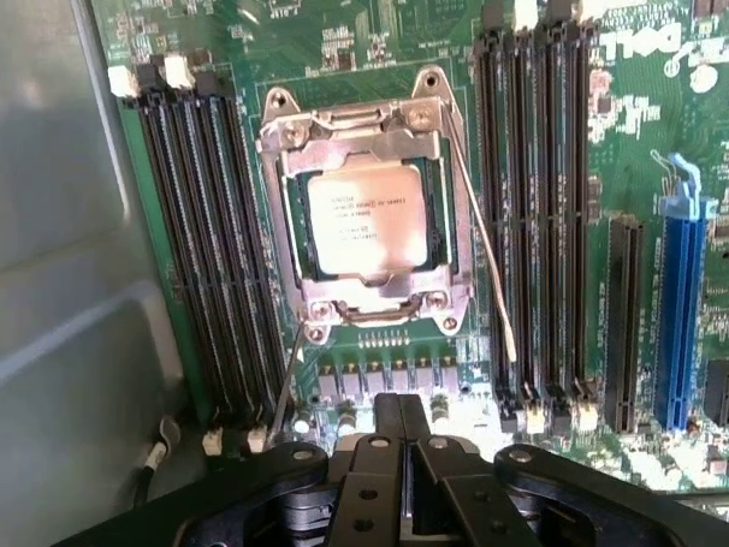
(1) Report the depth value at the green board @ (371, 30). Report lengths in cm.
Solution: 16.5 centimetres
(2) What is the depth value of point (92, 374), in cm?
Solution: 15.9 centimetres
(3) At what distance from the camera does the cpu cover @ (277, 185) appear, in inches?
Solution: 7.2 inches
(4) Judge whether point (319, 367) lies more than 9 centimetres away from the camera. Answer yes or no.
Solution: Yes
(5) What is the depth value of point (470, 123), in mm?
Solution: 171 millimetres
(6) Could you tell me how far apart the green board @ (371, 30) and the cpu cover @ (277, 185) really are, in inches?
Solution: 2.6 inches
